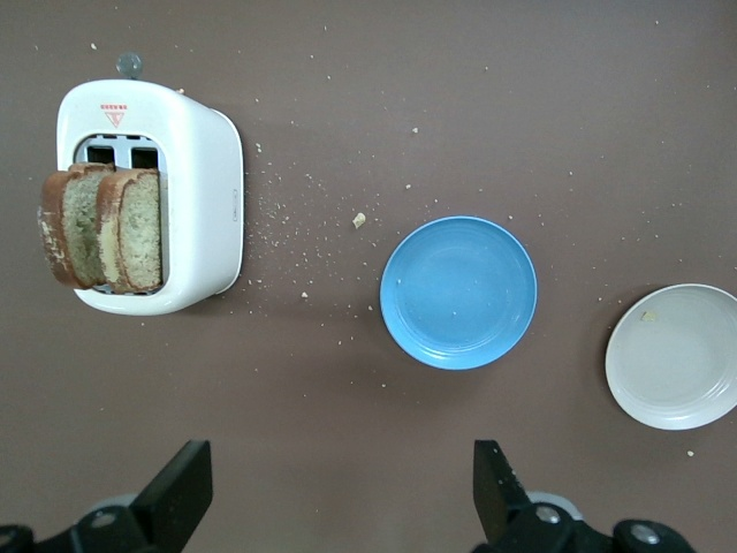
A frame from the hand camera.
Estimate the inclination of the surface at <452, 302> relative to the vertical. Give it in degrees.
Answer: approx. 90°
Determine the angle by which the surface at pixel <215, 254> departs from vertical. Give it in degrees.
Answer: approx. 1°
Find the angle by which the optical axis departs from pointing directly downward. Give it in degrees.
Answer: approx. 9°
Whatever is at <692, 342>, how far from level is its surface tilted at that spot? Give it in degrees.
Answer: approx. 3°
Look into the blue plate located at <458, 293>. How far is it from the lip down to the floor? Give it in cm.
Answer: approx. 1.8 cm
